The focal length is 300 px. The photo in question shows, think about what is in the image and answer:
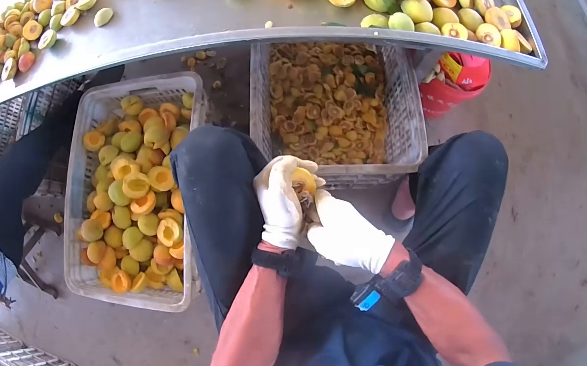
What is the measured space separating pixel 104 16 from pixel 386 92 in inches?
29.01

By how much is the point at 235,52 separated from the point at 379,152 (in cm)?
55.0

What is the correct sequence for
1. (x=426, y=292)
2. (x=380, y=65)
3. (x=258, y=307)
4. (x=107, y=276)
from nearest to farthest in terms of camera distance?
(x=426, y=292)
(x=258, y=307)
(x=107, y=276)
(x=380, y=65)

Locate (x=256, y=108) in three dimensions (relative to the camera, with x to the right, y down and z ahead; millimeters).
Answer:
(-75, -154, 607)

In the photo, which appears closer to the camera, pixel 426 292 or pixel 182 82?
pixel 426 292

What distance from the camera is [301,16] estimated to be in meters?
0.501

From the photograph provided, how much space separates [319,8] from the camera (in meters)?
0.504

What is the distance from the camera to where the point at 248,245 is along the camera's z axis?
39.5 cm

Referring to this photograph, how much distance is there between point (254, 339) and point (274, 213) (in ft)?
0.552

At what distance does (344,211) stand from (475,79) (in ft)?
1.664

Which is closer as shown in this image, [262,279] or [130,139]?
[262,279]

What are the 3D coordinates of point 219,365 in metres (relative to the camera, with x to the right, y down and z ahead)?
(-0.093, 0.233, 0.326)

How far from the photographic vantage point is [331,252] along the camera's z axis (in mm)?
369

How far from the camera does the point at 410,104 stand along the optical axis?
1.996 ft

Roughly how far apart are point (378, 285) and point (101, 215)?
25.07 inches

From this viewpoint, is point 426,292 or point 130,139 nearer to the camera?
point 426,292

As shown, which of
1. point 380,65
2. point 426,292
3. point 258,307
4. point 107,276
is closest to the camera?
point 426,292

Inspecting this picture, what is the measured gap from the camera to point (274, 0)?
1.670 ft

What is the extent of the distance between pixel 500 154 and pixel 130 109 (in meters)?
0.784

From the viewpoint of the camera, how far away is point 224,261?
0.383 meters

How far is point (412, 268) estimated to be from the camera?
0.329 m

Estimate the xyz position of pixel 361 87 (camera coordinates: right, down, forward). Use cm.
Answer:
(18.3, -25.7, 77.0)

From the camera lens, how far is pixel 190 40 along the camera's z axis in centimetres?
45.2
